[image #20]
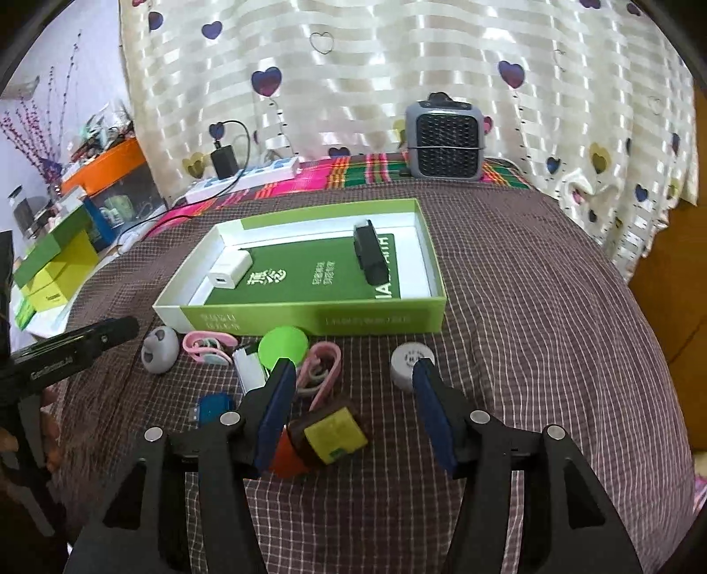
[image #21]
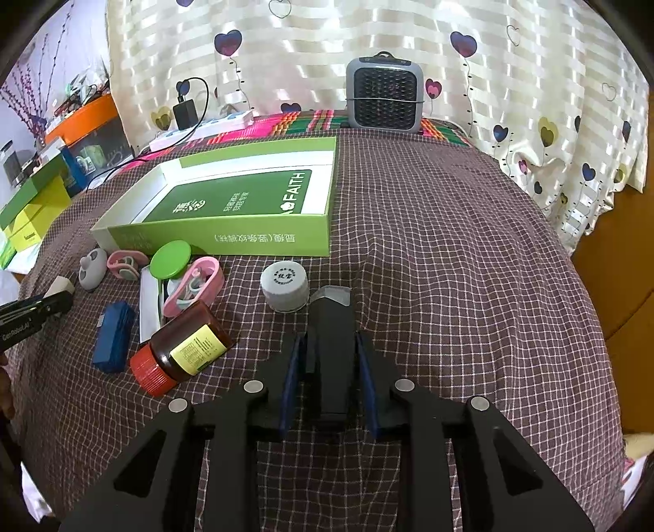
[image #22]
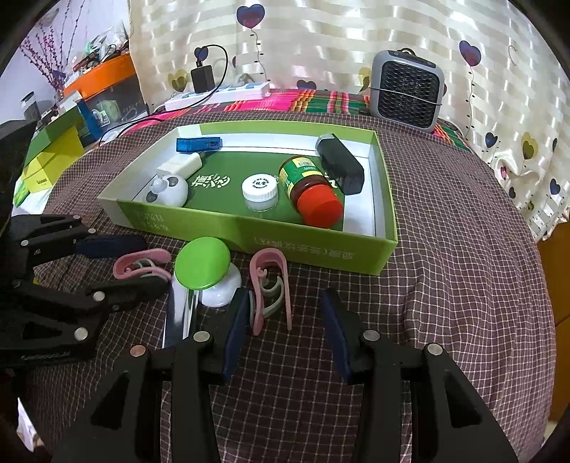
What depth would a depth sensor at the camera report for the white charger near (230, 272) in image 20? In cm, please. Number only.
23.9
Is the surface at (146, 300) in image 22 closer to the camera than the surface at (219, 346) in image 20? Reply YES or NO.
YES
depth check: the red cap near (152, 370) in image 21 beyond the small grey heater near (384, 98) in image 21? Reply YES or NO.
NO
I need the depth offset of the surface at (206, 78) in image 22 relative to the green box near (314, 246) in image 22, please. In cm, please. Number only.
24.8
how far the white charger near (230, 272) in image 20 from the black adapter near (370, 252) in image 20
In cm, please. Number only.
13.2
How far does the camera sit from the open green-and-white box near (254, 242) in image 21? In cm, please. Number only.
16.3
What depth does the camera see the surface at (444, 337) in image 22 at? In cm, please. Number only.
9.7
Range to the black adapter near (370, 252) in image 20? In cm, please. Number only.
22.1
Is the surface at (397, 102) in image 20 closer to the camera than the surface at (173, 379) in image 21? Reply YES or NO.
NO
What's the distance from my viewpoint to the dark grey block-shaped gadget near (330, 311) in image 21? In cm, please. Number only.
11.6
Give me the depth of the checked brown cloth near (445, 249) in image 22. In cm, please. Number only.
14.0
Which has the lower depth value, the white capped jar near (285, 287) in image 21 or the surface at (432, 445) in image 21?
surface at (432, 445) in image 21
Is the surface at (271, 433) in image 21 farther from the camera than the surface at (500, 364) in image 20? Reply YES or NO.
NO
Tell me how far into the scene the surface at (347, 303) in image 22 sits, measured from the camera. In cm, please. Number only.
12.1
